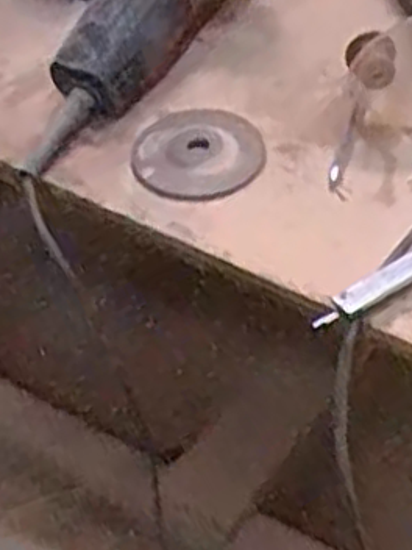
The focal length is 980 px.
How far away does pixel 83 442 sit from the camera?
1242 millimetres

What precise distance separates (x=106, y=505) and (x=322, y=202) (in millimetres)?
718

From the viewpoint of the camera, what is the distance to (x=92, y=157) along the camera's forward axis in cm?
65.6

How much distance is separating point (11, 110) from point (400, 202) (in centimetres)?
29.2

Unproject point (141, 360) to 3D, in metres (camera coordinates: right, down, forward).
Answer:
(-0.078, 0.103, 1.195)

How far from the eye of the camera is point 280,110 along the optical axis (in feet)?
2.254

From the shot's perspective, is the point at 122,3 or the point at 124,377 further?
the point at 124,377

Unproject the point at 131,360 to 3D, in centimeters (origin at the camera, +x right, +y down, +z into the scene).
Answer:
(-9.0, 10.4, 120.3)

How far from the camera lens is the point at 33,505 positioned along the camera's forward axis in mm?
1251

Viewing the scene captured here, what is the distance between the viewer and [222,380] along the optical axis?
1182 millimetres

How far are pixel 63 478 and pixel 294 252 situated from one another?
0.738m

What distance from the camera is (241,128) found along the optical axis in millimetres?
666

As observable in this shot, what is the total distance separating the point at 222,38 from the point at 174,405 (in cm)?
56.7

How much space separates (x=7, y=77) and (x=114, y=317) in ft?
1.651

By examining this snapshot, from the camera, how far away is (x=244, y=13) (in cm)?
76.8

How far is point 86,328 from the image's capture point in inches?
48.10

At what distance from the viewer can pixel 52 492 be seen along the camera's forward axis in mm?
1248

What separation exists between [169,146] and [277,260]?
0.370 ft

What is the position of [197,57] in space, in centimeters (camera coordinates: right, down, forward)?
(-0.6, -16.4, 74.2)
